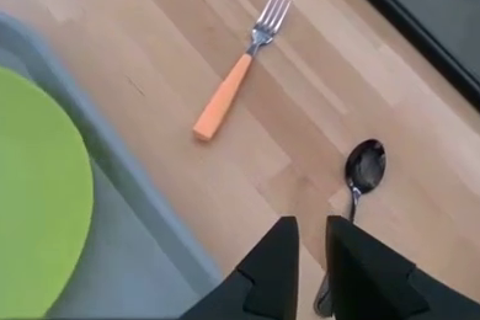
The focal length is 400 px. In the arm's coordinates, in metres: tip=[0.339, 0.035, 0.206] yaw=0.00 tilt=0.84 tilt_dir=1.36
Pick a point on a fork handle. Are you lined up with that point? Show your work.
Fork handle: pixel (209, 122)
Going straight down, the gripper lands at: (228, 317)
Offset right in the image ≈ -0.027 m
Offset up in the image ≈ 0.163 m
Image right, in the arm's axes = (cos(yaw), sin(yaw)) = (cos(0.00), sin(0.00)) = (1.000, 0.000)
Image up, in the arm's axes = (-sin(yaw), cos(yaw)) = (0.000, 1.000)
Move = offset right · image right + offset up · image up = -0.027 · (1.000, 0.000) + 0.163 · (0.000, 1.000) = (-0.027, 0.163) m
Target = tip + move = (0.339, 0.035) + (-0.027, 0.163) = (0.312, 0.198) m
Distance to move = √((-0.027)² + 0.163²) = 0.165 m
Lined up (within 0.02 m)? 0.165 ≥ 0.02, so no
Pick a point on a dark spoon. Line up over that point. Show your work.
Dark spoon: pixel (364, 165)
Going straight down, the gripper lands at: (228, 317)
Offset right in the image ≈ 0.121 m
Offset up in the image ≈ 0.138 m
Image right, in the arm's axes = (cos(yaw), sin(yaw)) = (cos(0.00), sin(0.00)) = (1.000, 0.000)
Image up, in the arm's axes = (-sin(yaw), cos(yaw)) = (0.000, 1.000)
Move = offset right · image right + offset up · image up = 0.121 · (1.000, 0.000) + 0.138 · (0.000, 1.000) = (0.121, 0.138) m
Target = tip + move = (0.339, 0.035) + (0.121, 0.138) = (0.460, 0.173) m
Distance to move = √(0.121² + 0.138²) = 0.184 m
Lined up to begin with (within 0.02 m)? 0.184 ≥ 0.02, so no
